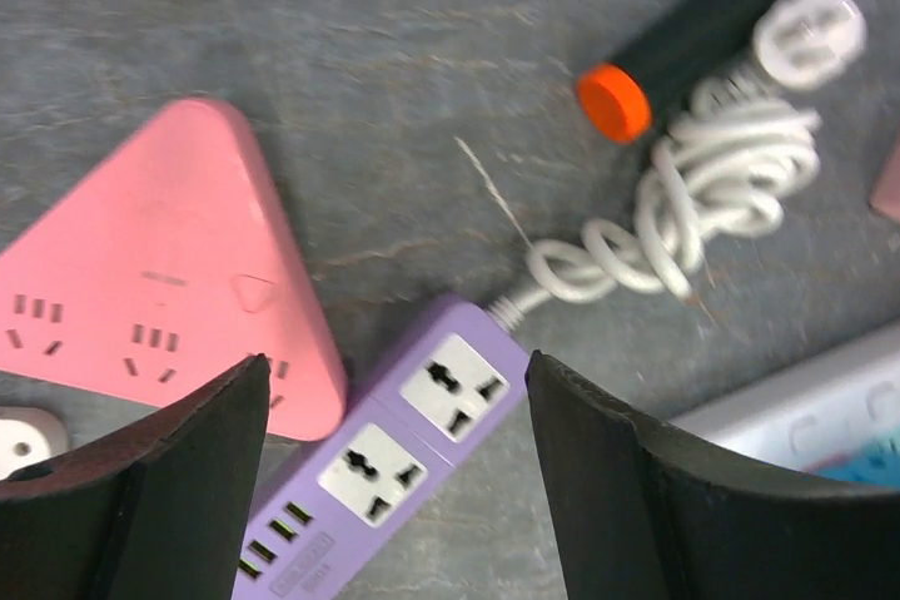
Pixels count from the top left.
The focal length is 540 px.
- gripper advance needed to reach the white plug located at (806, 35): 0.13 m
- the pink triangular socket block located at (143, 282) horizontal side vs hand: Left
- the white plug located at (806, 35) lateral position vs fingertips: 0.15 m right
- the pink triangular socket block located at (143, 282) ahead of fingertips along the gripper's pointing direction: 0.05 m
